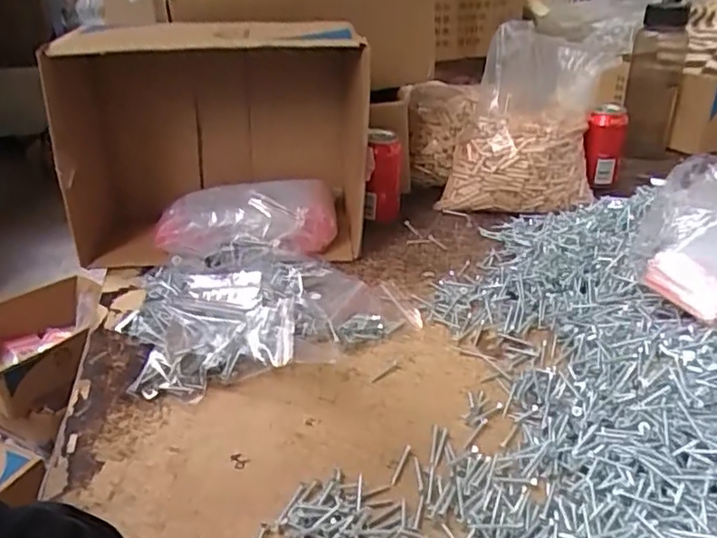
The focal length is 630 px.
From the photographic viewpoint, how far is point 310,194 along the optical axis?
0.756m

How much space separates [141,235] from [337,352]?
1.092 ft

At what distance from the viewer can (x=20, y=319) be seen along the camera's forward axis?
149.9 centimetres

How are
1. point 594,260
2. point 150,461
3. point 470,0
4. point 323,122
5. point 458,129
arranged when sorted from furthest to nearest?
point 470,0
point 458,129
point 323,122
point 594,260
point 150,461

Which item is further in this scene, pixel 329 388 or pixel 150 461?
pixel 329 388

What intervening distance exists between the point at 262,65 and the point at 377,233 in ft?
0.839

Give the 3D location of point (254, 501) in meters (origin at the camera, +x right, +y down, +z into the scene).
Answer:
(-0.070, 0.157, 0.428)

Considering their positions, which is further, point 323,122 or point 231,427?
point 323,122

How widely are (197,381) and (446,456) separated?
0.211 meters

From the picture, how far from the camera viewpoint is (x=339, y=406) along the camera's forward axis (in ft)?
1.680

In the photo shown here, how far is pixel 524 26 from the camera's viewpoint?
83.9 centimetres

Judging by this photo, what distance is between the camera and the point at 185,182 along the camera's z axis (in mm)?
777

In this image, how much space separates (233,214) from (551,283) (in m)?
0.349

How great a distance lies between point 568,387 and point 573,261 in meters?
0.197

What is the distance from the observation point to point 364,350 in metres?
0.580

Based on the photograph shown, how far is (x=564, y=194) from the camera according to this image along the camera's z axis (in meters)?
0.843

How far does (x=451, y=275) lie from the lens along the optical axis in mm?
703

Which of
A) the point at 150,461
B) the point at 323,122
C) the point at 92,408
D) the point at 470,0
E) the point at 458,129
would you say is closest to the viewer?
the point at 150,461

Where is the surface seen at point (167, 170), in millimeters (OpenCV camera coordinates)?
(-232, -120, 769)

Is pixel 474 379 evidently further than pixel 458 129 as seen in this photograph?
No

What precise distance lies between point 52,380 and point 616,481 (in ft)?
4.011

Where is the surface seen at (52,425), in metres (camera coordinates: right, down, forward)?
(-0.636, 0.324, 1.310)

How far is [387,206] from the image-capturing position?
81.0 cm
